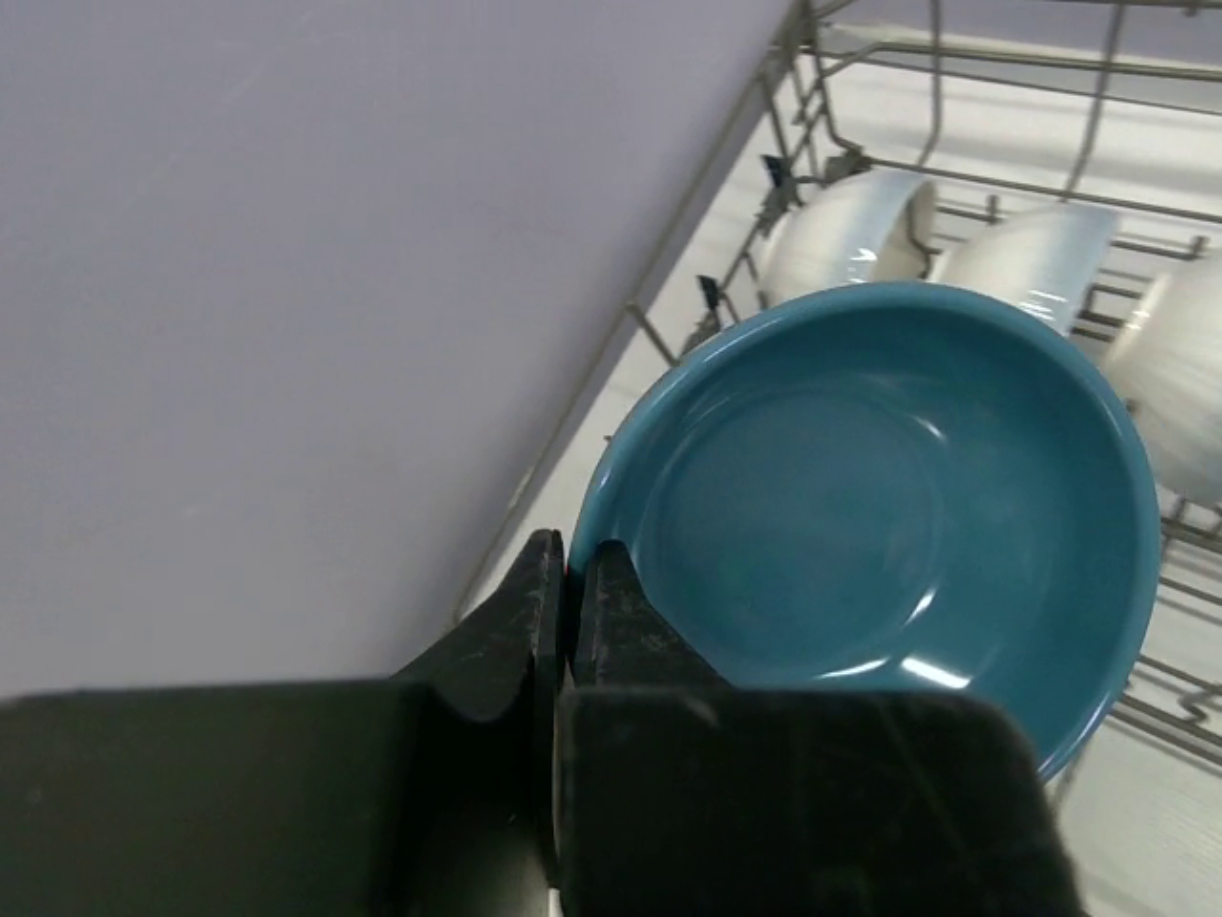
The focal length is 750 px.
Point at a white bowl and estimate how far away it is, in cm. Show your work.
Pixel: (1165, 358)
Opposite edges: (1161, 277), (1161, 482)
Span in the image = 482 - 277 = 205 px
Physical span ≈ 8.5 cm
Depth = focal length × physical span / span in the image = 750 × 8.5 / 205 = 31.1 cm
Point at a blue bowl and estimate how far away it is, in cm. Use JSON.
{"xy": [888, 486], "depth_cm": 17.3}
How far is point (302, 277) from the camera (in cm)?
35.9
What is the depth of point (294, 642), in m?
0.453
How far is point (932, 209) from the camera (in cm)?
40.4
